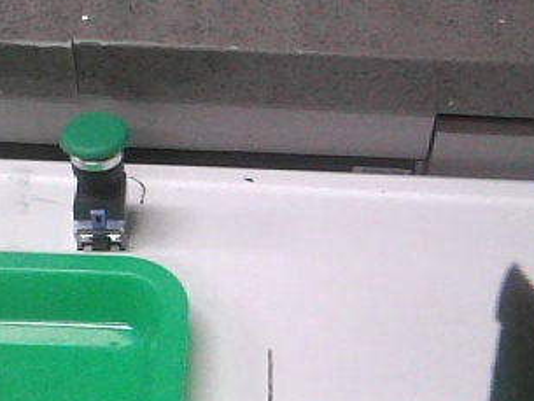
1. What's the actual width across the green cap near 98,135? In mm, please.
37
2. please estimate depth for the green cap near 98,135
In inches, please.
18.9
